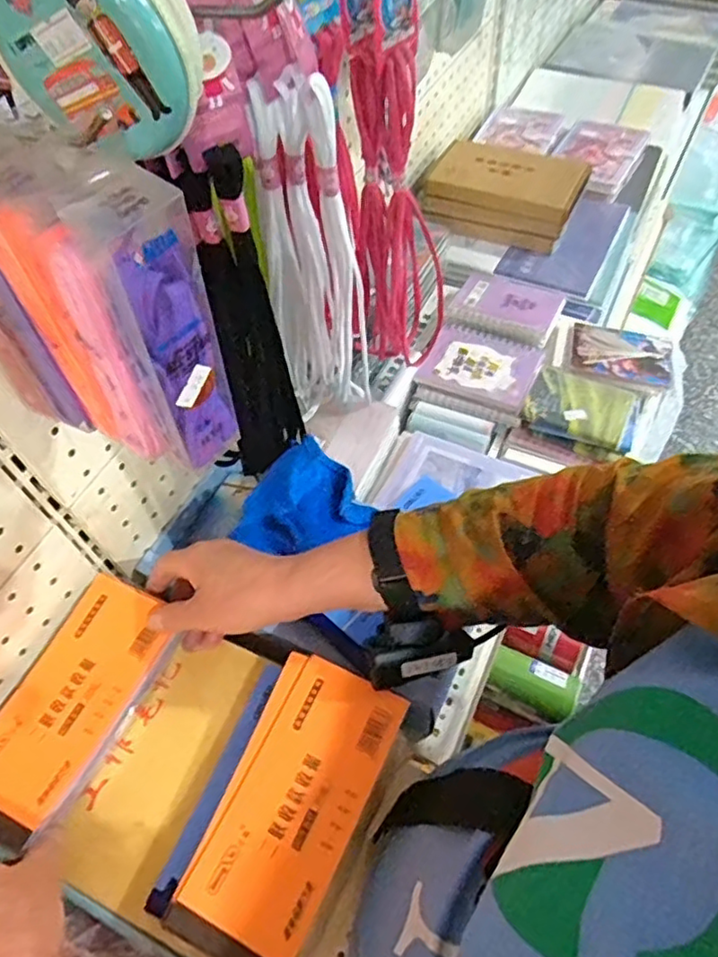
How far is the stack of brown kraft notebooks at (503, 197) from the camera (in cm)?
81.2
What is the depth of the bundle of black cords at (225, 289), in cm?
42.8
